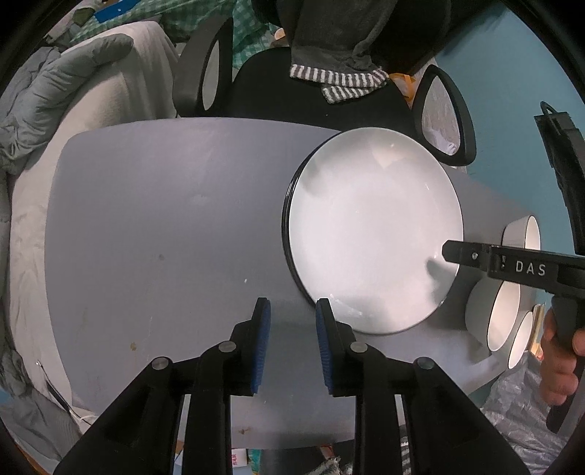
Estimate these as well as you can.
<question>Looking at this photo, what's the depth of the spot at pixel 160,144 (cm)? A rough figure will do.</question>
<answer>18 centimetres.</answer>
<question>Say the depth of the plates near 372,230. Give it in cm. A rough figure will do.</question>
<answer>19 centimetres.</answer>
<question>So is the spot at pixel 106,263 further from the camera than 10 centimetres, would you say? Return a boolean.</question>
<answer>True</answer>
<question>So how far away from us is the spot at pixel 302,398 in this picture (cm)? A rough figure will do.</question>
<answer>20 centimetres.</answer>
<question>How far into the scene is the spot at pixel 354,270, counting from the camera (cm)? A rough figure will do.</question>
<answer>18 centimetres.</answer>
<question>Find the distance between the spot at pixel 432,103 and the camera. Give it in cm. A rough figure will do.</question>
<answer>67 centimetres.</answer>
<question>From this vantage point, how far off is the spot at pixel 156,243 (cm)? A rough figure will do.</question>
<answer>18 centimetres.</answer>
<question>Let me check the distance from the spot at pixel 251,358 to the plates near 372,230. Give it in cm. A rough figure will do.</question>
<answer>15 centimetres.</answer>
